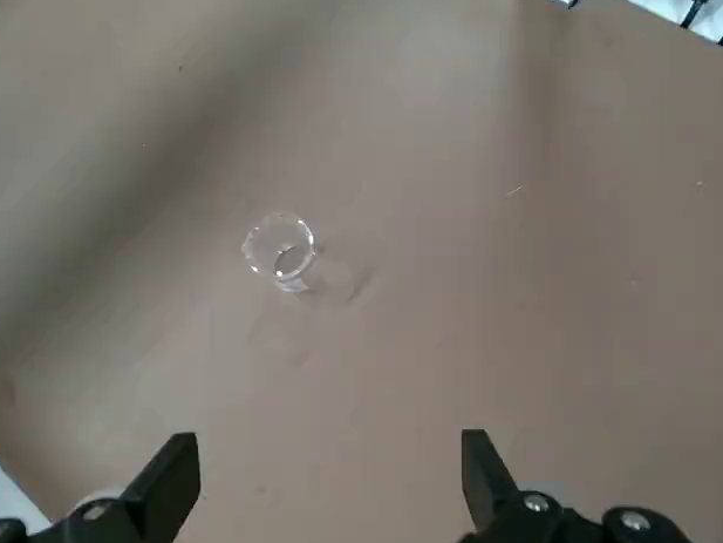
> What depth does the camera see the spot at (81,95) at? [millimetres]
434 millimetres
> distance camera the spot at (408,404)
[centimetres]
34.0 centimetres
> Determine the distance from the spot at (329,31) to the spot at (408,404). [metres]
0.345 metres
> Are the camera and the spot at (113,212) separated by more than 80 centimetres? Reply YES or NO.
NO
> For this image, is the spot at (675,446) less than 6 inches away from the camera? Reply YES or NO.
NO
